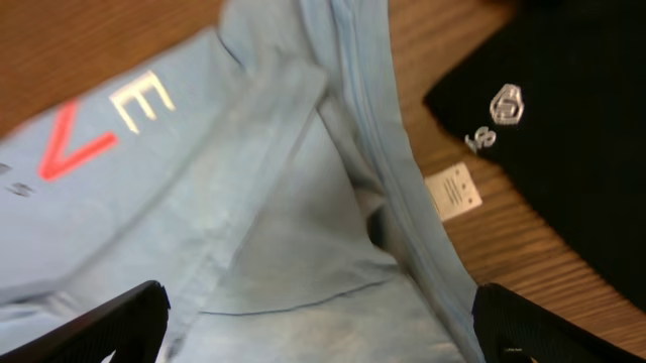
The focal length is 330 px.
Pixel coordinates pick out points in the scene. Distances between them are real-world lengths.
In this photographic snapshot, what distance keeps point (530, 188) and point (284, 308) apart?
0.15 m

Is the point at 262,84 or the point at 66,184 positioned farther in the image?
the point at 66,184

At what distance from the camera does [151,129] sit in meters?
0.20

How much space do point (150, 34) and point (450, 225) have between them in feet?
0.68

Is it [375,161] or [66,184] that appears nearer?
[375,161]

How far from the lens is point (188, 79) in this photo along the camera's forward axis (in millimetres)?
193

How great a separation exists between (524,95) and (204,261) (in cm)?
20.1

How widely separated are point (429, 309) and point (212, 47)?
0.20 m

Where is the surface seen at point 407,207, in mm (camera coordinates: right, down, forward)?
(50, 16, 188)

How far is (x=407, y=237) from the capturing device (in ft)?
0.62

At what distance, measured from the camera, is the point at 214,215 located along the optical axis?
202 millimetres

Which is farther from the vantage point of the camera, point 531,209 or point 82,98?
point 82,98

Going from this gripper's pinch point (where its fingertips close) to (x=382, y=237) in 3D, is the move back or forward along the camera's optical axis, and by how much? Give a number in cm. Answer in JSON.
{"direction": "forward", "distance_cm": 9.7}

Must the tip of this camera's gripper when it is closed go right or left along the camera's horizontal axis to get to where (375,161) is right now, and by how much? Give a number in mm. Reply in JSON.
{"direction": "right", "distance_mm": 32}

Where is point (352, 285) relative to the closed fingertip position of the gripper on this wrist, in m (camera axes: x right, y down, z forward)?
(0.020, 0.029, 0.102)

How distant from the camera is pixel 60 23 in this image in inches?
7.79

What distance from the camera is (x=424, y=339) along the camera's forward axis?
19.6cm

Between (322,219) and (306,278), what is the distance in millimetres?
39

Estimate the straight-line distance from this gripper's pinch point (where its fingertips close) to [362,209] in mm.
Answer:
101

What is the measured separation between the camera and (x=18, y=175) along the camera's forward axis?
211mm

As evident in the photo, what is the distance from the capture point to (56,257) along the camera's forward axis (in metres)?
0.22

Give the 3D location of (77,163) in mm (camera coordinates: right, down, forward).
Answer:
(-155, -10, 207)

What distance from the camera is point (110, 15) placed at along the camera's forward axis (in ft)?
0.64

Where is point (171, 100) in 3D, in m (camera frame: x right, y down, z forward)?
(-0.089, -0.048, 0.196)

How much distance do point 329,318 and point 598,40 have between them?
201 millimetres
